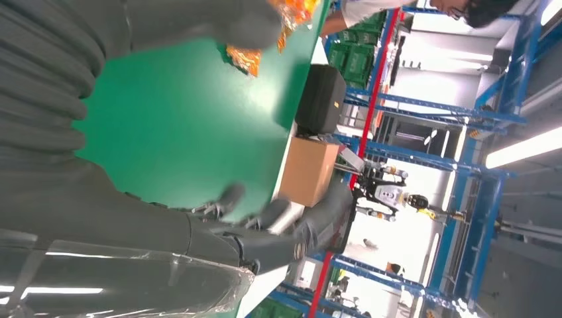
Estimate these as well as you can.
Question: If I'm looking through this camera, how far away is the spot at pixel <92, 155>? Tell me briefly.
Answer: Maybe 12.1 inches.

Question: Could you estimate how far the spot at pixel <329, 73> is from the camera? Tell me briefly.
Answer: It's about 35.6 inches away.

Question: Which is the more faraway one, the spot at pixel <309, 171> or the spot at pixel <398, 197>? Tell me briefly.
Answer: The spot at pixel <398, 197> is deeper.

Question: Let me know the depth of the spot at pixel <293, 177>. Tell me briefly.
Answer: 37.7 inches.

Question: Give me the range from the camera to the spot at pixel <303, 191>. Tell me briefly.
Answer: The spot at pixel <303, 191> sits about 37.3 inches away.

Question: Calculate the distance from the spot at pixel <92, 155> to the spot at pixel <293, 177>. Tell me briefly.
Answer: Straight line: 27.5 inches.

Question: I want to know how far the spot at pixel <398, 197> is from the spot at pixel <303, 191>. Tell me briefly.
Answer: The distance is about 98.3 inches.

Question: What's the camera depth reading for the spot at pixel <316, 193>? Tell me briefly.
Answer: Estimated at 37.8 inches.

